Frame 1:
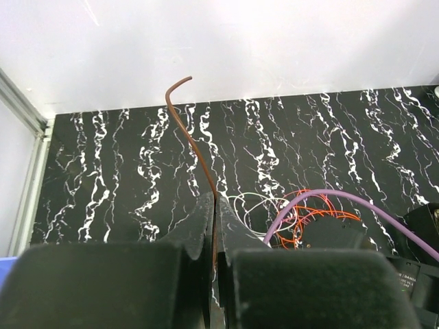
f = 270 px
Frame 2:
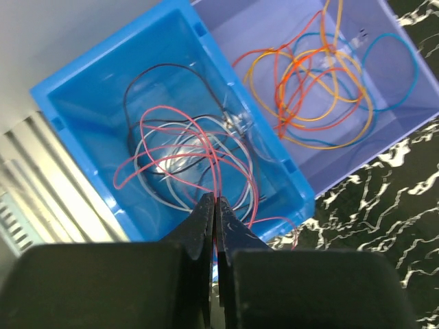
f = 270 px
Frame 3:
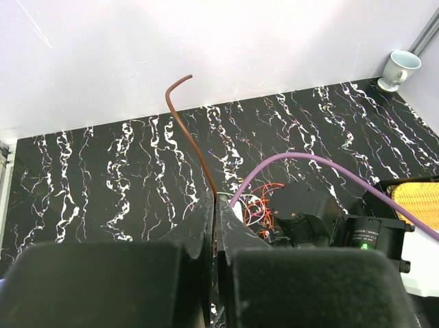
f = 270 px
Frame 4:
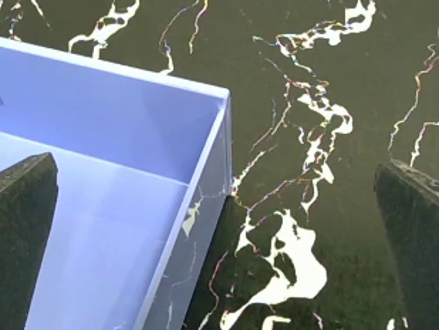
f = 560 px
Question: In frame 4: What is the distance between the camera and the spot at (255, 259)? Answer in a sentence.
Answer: The camera is 243 mm from the spot at (255, 259).

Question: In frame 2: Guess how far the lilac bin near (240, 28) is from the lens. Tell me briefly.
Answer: Around 325 mm.

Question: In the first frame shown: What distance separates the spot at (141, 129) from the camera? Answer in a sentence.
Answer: The camera is 666 mm from the spot at (141, 129).

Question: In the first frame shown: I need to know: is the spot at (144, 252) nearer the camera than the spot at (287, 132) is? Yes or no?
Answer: yes

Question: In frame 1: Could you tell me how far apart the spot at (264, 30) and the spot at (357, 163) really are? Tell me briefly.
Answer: Estimated: 377 mm.

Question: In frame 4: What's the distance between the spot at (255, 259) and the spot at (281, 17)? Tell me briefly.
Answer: Looks like 142 mm.

